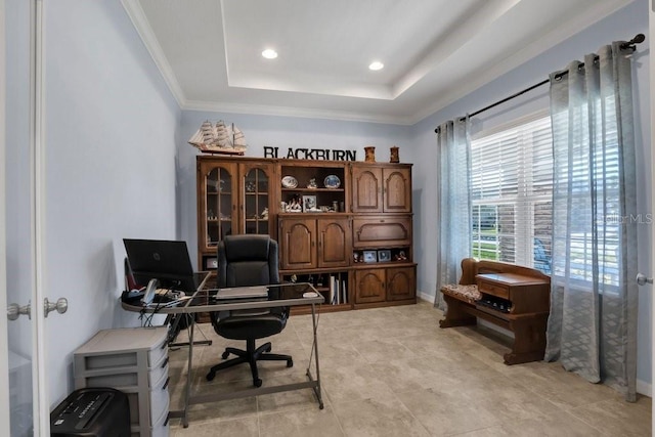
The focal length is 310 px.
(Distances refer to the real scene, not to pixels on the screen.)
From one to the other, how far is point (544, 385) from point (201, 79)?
13.7ft

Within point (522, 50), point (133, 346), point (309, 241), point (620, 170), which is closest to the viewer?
point (133, 346)

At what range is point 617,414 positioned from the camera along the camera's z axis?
189cm

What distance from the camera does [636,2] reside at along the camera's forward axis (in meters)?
2.11

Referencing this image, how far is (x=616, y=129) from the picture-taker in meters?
2.14

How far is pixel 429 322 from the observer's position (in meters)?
3.58

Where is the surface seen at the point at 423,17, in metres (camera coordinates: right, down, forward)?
(0.83, -1.75, 2.69)

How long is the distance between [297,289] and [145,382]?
3.44 feet

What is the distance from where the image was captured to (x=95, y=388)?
4.53ft

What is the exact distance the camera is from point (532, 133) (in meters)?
2.97

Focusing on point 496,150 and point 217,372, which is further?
point 496,150

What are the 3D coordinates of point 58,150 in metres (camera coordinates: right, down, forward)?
(-1.20, -0.30, 1.38)

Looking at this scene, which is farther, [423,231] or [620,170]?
[423,231]

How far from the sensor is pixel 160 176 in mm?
3031

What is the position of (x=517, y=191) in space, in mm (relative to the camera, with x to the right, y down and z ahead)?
(1929, -270, 3145)

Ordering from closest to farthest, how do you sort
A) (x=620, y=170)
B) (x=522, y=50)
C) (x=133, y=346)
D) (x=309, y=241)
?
(x=133, y=346) < (x=620, y=170) < (x=522, y=50) < (x=309, y=241)

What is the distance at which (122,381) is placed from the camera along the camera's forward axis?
1.43m

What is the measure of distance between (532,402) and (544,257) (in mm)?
1359

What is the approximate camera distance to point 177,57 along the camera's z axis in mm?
2916

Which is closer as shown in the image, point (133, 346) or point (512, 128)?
point (133, 346)

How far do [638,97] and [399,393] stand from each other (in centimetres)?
259

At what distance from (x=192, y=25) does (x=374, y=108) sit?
264cm

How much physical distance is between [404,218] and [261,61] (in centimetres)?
271
